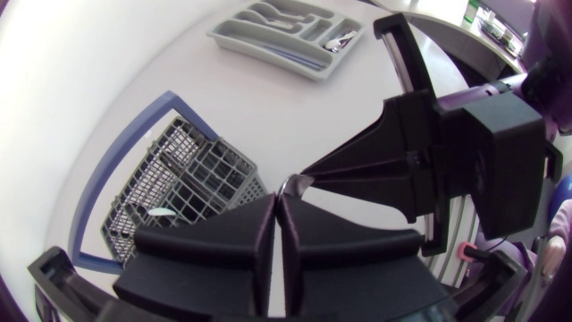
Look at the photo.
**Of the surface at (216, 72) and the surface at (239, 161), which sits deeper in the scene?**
surface at (216, 72)

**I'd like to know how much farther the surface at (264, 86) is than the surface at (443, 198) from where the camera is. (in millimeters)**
339

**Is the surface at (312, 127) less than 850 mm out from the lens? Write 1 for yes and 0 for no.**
1

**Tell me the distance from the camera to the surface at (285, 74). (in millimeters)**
434

